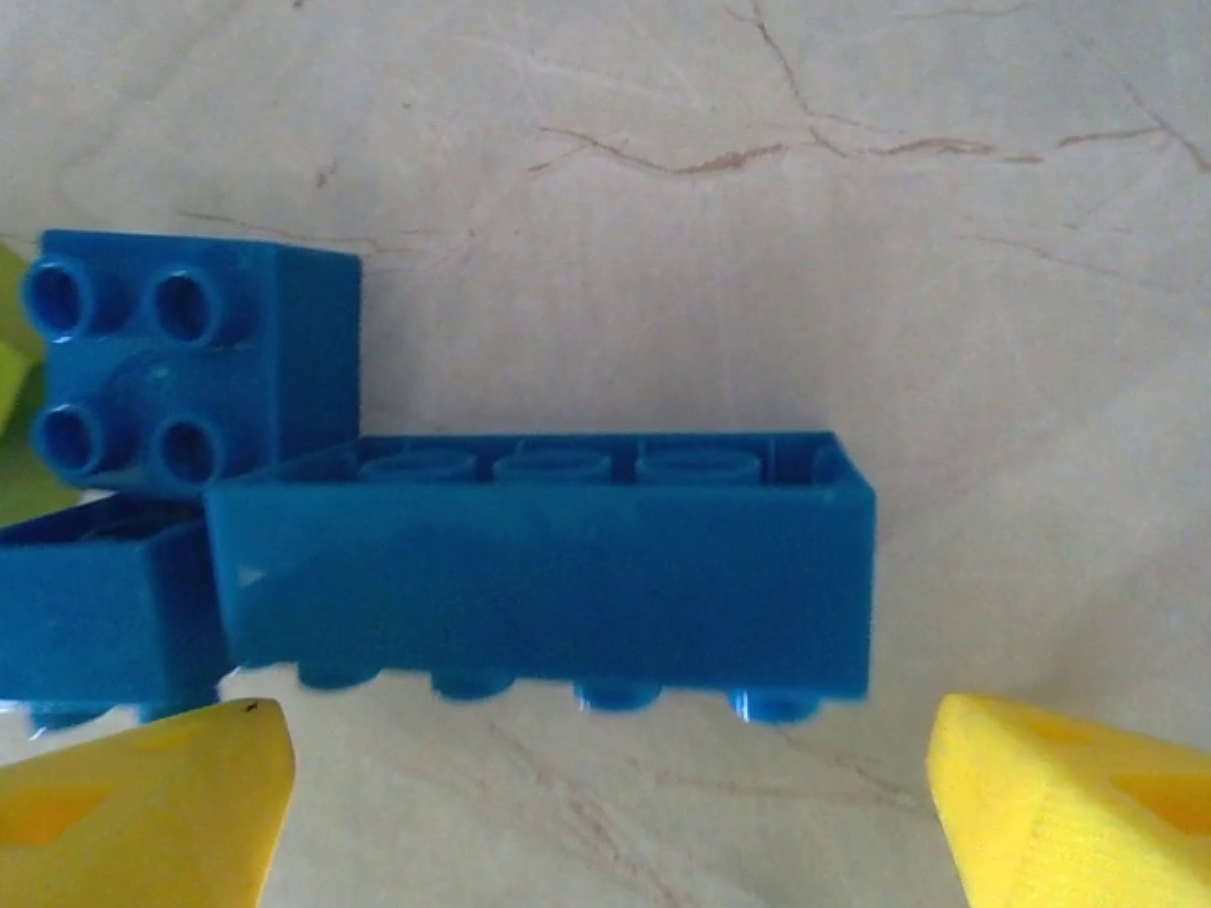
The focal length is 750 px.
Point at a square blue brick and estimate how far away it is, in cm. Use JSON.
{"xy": [190, 379], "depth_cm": 8.5}
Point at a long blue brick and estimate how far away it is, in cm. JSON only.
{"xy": [549, 558], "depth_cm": 6.8}
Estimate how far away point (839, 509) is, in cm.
6.3
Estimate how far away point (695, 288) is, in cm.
9.2
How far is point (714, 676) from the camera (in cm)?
6.7
